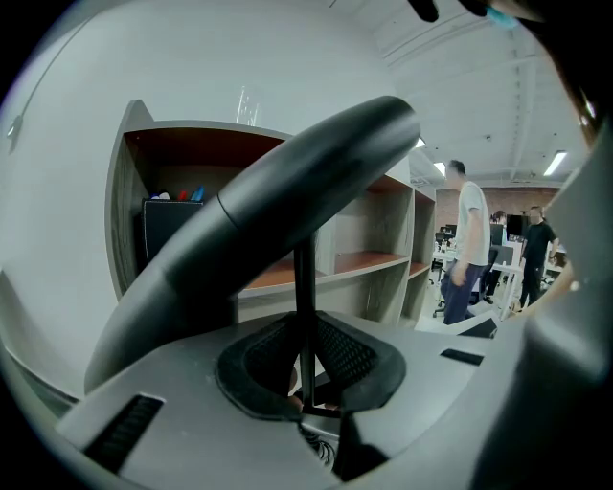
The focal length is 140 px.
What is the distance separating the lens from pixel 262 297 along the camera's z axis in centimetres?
32.4

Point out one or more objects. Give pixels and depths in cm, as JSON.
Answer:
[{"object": "thin black stem", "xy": [305, 286], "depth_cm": 9.4}]

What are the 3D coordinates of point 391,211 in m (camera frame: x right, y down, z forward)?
(0.276, -0.098, 0.419)

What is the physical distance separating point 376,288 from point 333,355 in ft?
1.564

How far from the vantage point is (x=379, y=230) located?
1.514 ft

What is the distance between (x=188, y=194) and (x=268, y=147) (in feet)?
0.588

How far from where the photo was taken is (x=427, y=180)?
3675 mm

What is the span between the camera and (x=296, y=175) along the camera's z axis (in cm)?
6.4

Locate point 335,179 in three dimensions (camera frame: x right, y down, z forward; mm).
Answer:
(15, -32, 69)

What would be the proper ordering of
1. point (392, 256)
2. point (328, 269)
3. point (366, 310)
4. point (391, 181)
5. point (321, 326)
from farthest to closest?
point (366, 310) > point (392, 256) > point (391, 181) > point (328, 269) > point (321, 326)

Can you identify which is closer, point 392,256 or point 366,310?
point 392,256

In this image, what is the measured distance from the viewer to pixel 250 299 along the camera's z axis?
0.310 meters

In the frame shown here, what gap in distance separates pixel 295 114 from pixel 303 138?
39.2cm

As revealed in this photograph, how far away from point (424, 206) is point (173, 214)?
2.574 ft

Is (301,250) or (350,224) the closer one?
(301,250)

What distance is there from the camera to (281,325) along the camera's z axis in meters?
0.079

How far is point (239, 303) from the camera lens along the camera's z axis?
29.9 centimetres

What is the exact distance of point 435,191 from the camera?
1.518 feet
